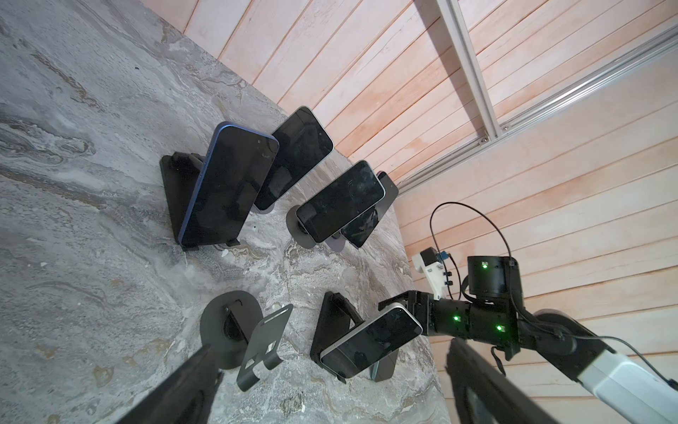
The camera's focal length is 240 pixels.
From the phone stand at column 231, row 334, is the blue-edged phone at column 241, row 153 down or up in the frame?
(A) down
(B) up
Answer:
B
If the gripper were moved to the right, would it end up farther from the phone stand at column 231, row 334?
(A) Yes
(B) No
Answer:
A
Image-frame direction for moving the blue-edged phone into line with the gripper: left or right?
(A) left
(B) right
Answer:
B
